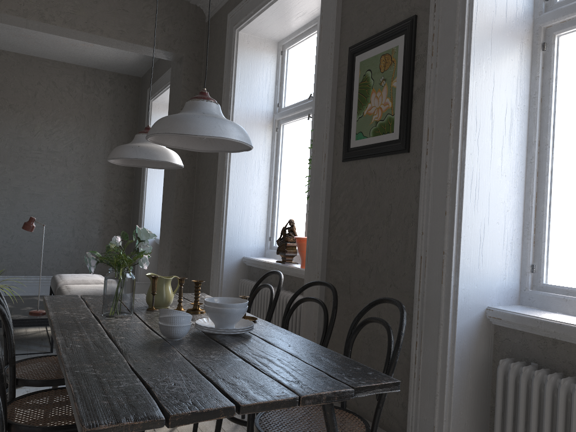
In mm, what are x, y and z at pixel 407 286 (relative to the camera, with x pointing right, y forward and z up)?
(427, 2171, -308)

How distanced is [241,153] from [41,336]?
262cm

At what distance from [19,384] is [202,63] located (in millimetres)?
3548

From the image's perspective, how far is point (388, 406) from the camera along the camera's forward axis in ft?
7.31

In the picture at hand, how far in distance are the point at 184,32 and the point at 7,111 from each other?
3423 millimetres

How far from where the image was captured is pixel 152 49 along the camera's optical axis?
4707 millimetres

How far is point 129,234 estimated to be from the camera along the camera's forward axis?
7.49 metres

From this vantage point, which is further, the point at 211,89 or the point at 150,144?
the point at 211,89

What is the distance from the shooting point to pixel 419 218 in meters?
2.08

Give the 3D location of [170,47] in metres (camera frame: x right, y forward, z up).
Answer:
(-1.32, 4.75, 1.61)

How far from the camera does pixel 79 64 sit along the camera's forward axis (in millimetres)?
7117

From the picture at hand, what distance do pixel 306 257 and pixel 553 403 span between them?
151 centimetres

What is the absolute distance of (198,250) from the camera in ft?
15.3

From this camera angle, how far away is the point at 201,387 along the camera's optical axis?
135 centimetres

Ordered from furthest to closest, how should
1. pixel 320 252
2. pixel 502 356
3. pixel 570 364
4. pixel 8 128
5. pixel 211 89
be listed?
1. pixel 8 128
2. pixel 211 89
3. pixel 320 252
4. pixel 502 356
5. pixel 570 364

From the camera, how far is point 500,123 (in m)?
2.03

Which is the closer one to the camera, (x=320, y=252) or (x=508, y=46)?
(x=508, y=46)

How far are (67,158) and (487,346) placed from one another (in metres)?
6.67

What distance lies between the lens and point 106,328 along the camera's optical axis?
2003mm

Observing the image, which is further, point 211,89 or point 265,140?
point 211,89

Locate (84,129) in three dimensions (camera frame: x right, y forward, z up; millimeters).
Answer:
(-3235, 7167, 1242)

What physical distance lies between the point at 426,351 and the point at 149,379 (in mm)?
1112

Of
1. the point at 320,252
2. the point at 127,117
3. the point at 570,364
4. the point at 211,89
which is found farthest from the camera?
the point at 127,117
